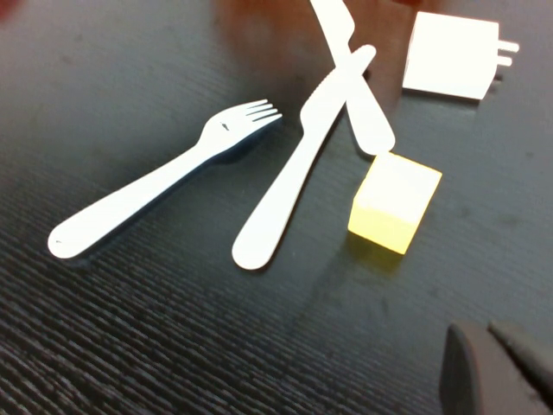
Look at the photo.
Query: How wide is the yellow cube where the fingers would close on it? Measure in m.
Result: 0.034 m
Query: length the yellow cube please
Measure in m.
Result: 0.047 m
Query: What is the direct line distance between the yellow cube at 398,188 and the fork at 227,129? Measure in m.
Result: 0.110 m
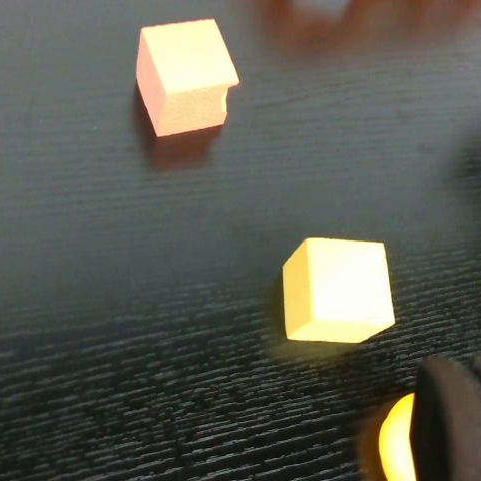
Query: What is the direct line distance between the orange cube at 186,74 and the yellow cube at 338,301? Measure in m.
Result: 0.126 m
